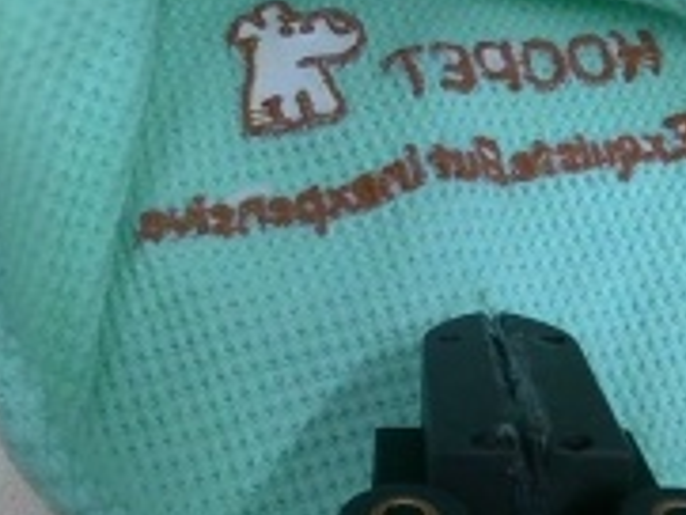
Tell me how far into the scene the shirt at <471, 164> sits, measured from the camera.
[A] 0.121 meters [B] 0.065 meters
A
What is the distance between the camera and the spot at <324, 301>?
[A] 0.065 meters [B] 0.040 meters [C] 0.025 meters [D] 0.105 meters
D
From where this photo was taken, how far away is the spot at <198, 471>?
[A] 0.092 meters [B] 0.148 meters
A
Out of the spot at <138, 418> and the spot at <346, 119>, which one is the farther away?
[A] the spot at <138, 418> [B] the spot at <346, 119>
B
